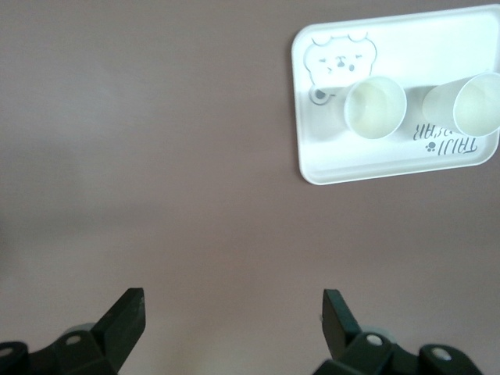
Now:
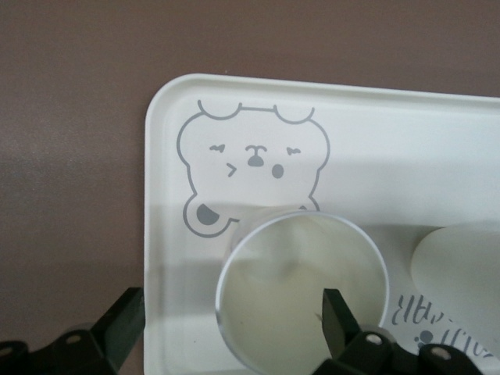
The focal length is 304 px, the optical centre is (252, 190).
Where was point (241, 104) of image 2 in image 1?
[331, 36]
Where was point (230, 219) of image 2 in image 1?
[330, 95]
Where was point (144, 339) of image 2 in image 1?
[298, 154]
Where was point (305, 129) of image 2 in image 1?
[363, 43]
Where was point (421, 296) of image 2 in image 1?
[428, 124]
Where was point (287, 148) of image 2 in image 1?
[356, 55]
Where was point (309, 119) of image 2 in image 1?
[365, 38]
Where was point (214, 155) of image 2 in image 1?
[321, 64]
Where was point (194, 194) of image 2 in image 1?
[313, 84]
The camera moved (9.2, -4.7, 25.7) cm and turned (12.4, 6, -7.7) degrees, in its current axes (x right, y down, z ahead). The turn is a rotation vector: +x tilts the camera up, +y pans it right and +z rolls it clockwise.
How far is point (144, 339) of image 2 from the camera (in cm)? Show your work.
Same point in image 1: (298, 154)
Lens distortion: small
Corrected for the turn = (298, 154) rotated by (-12.4, -6, 7.7) degrees = (266, 224)
Disparity in x = 266 - 144 = 122 px
Pixels from centre = 266 - 252 = 14 px
Depth = (focal length × move right - pixels from centre × move ahead) / disparity = (304 × 9.2 - 14 × 25.7) / 122 = (2796.8 - 359.8) / 122 = 2437 / 122 = 20.0 cm
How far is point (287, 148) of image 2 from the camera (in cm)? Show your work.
Same point in image 1: (356, 55)
Lens distortion: small
Corrected for the turn = (356, 55) rotated by (-12.4, -6, 7.7) degrees = (328, 142)
Disparity in x = 328 - 287 = 41 px
Pixels from centre = 328 - 252 = 76 px
Depth = (focal length × move right - pixels from centre × move ahead) / disparity = (304 × 9.2 - 76 × 25.7) / 41 = (2796.8 - 1953.2) / 41 = 843.6 / 41 = 20.6 cm
